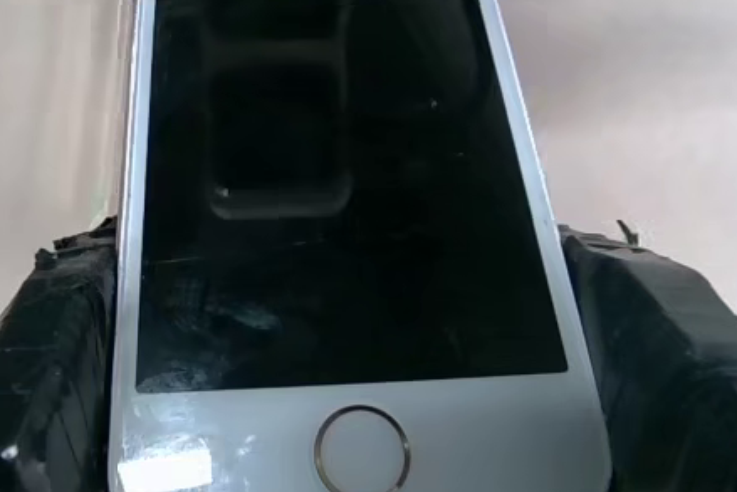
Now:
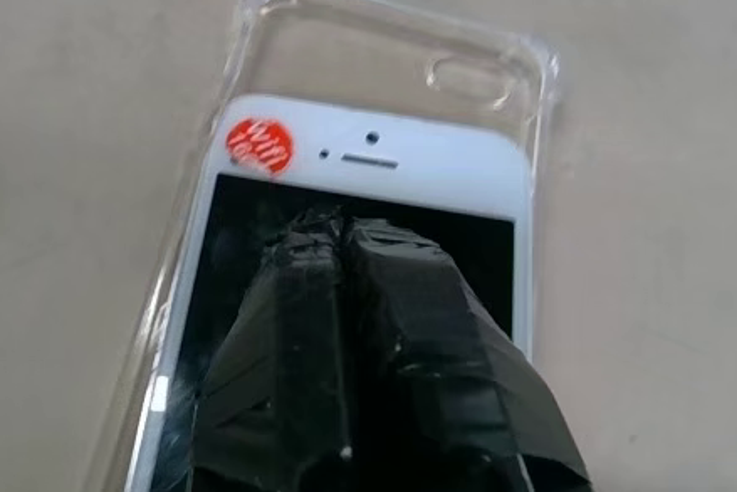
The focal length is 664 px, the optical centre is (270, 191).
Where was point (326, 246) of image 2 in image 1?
on the gripper
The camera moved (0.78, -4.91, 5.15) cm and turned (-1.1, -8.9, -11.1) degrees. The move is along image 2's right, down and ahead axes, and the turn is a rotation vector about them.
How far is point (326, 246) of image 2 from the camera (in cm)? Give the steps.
In image 1: it moves with the camera, so can't triangulate
Estimated depth ≈ 8.3 cm
